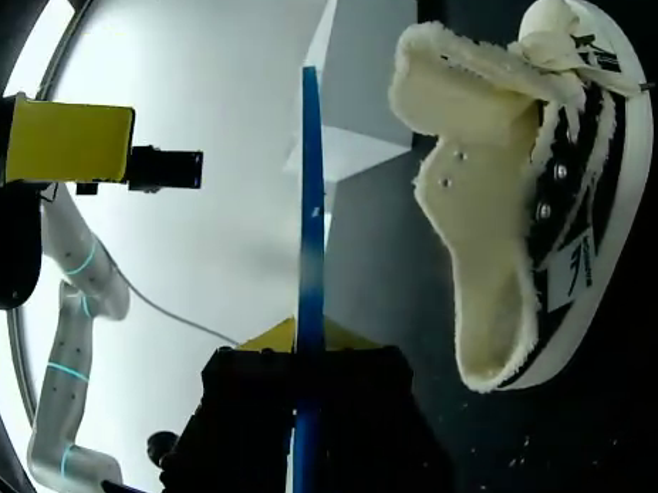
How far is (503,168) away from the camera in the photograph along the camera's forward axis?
0.146m

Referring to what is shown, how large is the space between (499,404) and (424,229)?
21.1 cm

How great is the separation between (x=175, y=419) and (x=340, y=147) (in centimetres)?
192.1

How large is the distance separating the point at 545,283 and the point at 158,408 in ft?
6.705

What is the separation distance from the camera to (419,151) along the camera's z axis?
14.34 inches

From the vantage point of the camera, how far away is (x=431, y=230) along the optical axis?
0.322 meters

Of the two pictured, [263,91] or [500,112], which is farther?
[263,91]

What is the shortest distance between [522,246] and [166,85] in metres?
1.789

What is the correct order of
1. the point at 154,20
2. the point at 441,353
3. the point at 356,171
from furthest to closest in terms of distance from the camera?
the point at 154,20, the point at 356,171, the point at 441,353

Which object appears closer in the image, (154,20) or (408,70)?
(408,70)

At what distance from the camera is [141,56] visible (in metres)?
1.244

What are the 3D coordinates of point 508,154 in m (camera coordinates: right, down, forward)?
(0.103, -0.049, 0.143)

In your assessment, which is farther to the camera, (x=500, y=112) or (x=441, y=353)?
(x=441, y=353)

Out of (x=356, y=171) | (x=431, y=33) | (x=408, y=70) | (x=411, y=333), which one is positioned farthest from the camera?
(x=356, y=171)

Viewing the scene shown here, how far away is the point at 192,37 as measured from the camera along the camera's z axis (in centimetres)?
130.5

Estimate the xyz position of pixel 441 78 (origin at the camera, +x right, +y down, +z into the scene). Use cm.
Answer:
(5.9, -8.4, 12.9)

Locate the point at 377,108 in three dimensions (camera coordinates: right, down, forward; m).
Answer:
(0.067, -0.182, 0.369)

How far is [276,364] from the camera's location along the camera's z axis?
77 millimetres

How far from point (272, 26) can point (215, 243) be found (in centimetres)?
131.4

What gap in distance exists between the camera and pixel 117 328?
1.378 m

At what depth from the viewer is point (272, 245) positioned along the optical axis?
1568mm

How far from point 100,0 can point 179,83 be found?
3.653ft

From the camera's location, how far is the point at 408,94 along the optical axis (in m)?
0.140
